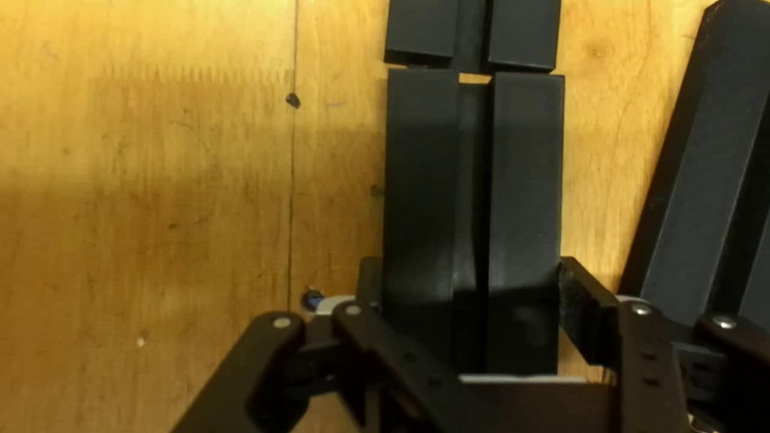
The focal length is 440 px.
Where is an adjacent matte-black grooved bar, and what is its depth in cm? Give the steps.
Pixel: (421, 151)
Endpoints: (384, 215), (453, 217)
Span in the image = √((453 - 384)² + (217 - 215)²) = 69 px
Physical span ≈ 2.4 cm
Depth = focal length · physical span / span in the image = 440 · 2.4 / 69 = 15.3 cm
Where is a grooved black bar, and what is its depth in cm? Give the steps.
Pixel: (525, 18)
Endpoints: (489, 33), (558, 35)
Span in the image = √((558 - 489)² + (35 - 33)²) = 69 px
Physical span ≈ 2.5 cm
Depth = focal length · physical span / span in the image = 440 · 2.5 / 69 = 15.9 cm
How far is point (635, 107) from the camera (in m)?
0.180
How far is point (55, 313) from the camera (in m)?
0.163
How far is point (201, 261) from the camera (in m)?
0.167
